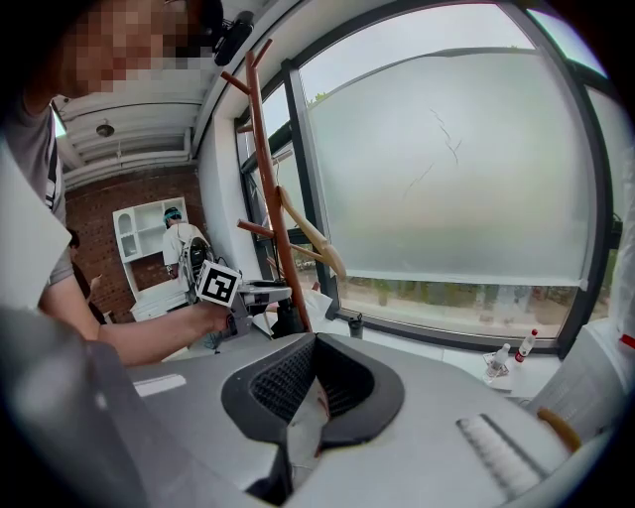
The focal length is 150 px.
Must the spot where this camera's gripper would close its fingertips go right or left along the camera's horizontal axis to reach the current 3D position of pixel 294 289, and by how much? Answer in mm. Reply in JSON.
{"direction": "left", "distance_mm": 51}

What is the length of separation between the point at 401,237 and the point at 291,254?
670mm

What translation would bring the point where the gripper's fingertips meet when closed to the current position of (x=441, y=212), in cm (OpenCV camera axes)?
(60.6, -26.5, 48.4)

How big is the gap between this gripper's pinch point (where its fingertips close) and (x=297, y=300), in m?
0.277

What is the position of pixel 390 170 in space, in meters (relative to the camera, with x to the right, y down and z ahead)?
(0.386, -0.458, 0.685)

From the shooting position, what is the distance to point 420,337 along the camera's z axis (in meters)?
0.771

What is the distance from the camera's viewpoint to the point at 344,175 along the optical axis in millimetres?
864

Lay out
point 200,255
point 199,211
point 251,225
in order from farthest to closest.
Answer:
point 199,211
point 200,255
point 251,225

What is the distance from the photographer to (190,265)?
3.726 ft

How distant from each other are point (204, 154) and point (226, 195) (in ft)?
3.019

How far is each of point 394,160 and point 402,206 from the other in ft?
0.824

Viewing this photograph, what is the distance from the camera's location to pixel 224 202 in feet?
4.440

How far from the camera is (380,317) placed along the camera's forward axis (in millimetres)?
1023

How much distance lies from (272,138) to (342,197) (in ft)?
2.695

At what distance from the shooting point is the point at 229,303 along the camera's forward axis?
24.2 centimetres

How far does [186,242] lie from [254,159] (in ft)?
3.400

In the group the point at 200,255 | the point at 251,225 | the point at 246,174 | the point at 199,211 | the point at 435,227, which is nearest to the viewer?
the point at 251,225

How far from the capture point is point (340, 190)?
0.919 m

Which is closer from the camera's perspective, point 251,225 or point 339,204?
point 251,225

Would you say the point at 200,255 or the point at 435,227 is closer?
the point at 435,227

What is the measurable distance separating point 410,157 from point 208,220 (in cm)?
243.6

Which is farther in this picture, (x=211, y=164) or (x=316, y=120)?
(x=211, y=164)

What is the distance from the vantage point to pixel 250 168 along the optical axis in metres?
1.346

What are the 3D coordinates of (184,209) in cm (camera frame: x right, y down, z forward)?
(-187.1, -65.6, 164.2)

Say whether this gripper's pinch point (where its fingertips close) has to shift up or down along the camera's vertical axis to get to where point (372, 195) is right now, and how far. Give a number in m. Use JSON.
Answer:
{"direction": "up", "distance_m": 0.401}

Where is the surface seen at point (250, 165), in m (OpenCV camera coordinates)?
(-0.678, -0.926, 1.308)

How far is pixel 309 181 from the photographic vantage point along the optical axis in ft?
3.013
